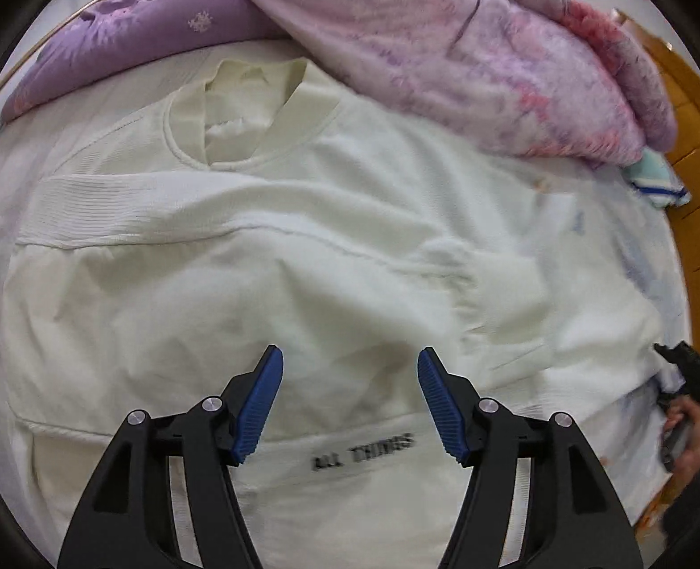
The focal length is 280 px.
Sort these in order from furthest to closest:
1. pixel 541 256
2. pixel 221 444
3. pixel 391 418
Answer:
pixel 541 256
pixel 391 418
pixel 221 444

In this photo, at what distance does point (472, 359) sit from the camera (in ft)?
0.530

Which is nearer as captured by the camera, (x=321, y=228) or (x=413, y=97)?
(x=321, y=228)

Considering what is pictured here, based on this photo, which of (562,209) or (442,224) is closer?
(442,224)

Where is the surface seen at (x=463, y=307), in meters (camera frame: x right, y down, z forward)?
(0.075, 0.016, 0.170)

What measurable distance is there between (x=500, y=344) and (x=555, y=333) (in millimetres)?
81

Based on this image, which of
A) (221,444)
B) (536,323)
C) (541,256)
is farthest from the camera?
(541,256)

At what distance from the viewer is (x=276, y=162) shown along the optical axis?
0.621 ft

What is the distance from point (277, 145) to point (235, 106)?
0.252 feet

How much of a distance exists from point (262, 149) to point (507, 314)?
22.4 cm

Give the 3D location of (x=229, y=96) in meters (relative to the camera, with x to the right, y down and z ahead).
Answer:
(-0.120, -0.186, 0.205)

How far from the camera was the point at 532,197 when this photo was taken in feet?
0.774

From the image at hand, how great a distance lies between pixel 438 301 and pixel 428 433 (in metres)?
0.085

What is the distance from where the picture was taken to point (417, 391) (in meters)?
0.148

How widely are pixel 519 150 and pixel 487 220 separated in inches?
5.10

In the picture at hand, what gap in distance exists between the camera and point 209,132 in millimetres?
189

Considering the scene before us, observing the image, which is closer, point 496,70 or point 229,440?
point 229,440

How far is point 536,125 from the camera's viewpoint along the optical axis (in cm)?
21.3

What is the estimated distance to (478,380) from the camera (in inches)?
6.21

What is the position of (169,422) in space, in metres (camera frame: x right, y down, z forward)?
(-0.057, 0.044, 0.064)

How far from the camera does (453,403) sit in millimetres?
80

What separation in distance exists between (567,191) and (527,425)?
34.8cm

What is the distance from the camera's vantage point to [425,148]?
0.222m
